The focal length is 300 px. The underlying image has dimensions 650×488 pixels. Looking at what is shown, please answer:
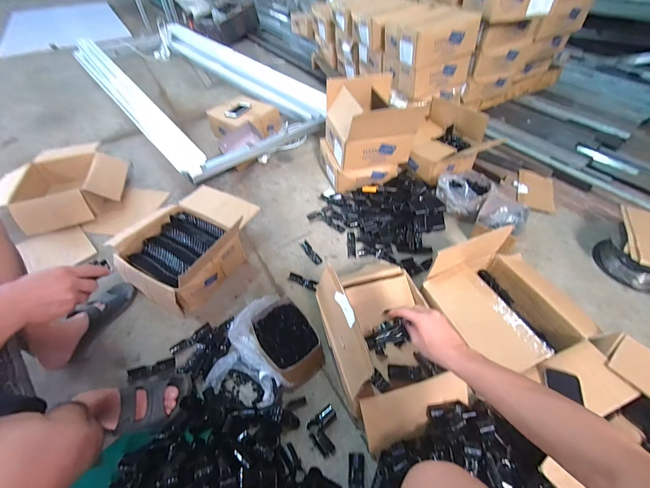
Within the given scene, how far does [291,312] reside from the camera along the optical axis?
0.915 meters

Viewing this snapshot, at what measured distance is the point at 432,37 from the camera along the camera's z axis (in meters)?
1.233

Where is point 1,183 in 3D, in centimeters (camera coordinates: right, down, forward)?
(-140.0, -26.0, 129.9)

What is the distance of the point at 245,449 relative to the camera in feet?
2.198

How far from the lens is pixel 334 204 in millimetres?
1323

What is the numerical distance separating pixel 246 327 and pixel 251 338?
0.035m

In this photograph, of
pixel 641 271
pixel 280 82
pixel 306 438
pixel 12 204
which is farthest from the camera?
pixel 280 82

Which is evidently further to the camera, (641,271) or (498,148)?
(498,148)

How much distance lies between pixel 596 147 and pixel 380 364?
5.058 feet

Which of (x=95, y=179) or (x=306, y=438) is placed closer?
(x=306, y=438)

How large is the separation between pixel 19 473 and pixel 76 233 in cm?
114.9

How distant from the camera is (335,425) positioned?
2.470 feet

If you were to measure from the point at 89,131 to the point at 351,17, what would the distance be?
5.565 ft

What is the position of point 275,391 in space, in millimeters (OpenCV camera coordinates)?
(-129, 383, 778)

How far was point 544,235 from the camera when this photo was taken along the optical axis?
1.177 metres

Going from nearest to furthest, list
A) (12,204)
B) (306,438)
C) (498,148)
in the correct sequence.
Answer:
(306,438), (12,204), (498,148)

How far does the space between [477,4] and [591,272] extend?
120.5 centimetres

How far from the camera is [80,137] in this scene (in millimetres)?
1797

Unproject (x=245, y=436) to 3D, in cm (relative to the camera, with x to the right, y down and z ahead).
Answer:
(-18.4, 44.3, 68.9)

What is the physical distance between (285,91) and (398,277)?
5.168ft

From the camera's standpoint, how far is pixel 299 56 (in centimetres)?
252.7

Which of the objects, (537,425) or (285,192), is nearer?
(537,425)

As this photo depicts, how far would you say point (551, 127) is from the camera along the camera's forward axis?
1547mm
